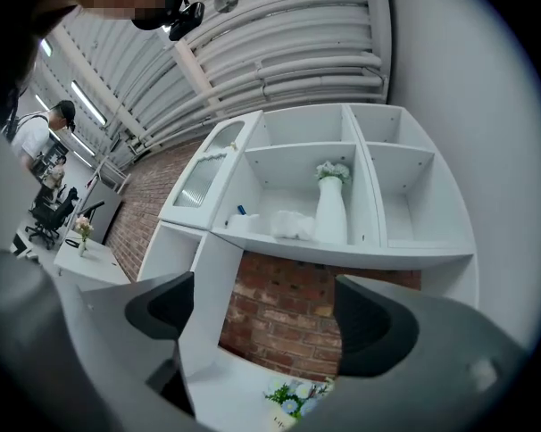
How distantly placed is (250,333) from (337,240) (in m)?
0.512

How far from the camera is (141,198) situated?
1.248 m

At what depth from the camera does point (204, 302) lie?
0.336m

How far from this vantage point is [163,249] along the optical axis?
442mm

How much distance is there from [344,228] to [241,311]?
1.717ft

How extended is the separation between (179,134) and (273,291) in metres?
2.101

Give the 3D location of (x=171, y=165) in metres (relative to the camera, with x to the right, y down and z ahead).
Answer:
(-1.191, -0.606, 1.331)

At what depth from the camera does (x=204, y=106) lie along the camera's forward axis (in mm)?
1194

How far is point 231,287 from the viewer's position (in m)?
0.467

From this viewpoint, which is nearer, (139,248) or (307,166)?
(307,166)

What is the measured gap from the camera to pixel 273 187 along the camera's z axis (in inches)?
25.02

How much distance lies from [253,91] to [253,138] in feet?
2.848

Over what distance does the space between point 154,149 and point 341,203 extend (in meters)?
3.175

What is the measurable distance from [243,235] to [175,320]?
10.45 inches

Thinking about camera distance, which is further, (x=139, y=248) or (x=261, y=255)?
(x=139, y=248)

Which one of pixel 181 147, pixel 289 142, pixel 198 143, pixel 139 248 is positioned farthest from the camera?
pixel 181 147

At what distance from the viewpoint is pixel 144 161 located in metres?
2.039

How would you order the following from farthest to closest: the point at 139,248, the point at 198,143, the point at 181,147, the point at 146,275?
the point at 181,147
the point at 198,143
the point at 139,248
the point at 146,275

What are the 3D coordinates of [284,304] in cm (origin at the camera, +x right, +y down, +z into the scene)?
(5.8, 35.4, 48.5)

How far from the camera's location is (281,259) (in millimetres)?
567

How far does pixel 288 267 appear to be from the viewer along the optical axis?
54.5 cm

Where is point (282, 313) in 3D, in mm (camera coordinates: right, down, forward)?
(51, 387, 471)

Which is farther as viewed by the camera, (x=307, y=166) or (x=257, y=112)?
(x=257, y=112)
